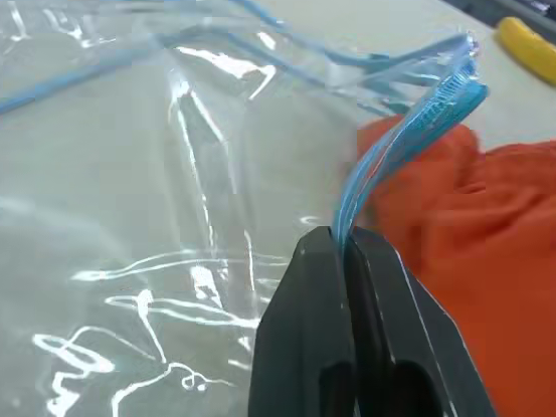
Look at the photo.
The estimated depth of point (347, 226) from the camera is 8.5 cm.
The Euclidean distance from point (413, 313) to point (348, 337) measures 1.2 cm.
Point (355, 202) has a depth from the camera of 9.1 cm.
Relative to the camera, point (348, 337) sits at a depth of 5.8 cm.
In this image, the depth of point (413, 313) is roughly 6.3 cm.
